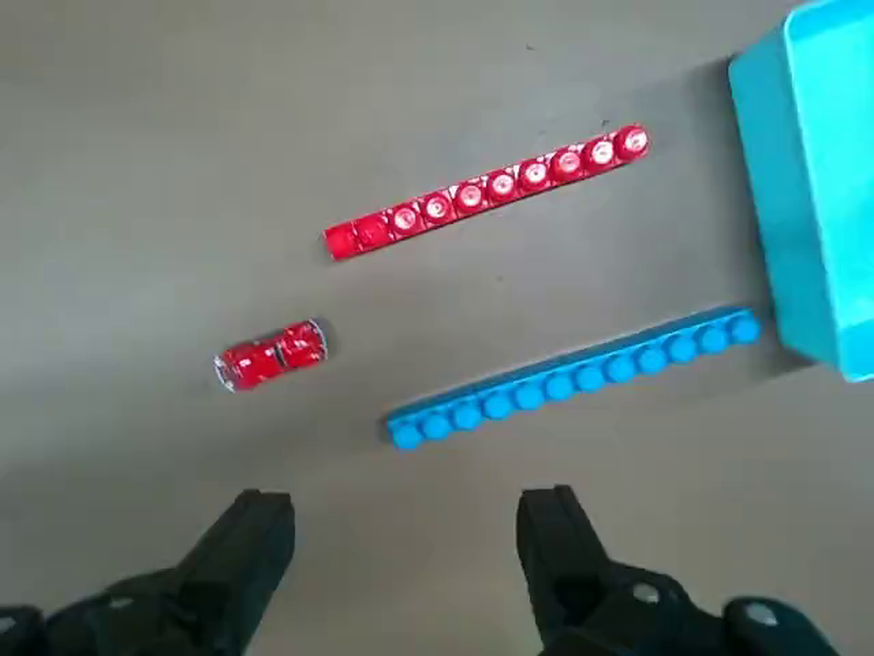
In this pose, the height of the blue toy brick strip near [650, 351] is 5.3 centimetres.
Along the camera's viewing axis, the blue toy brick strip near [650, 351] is 52.1 centimetres out.
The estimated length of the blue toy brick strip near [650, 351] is 37.9 centimetres.
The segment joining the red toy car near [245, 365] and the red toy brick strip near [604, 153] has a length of 39.6 centimetres.
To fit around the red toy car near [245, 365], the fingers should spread 3.9 centimetres.
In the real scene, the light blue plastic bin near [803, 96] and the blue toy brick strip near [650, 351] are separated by 29.2 centimetres, point to point.
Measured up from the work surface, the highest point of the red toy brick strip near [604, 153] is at 5.1 centimetres.
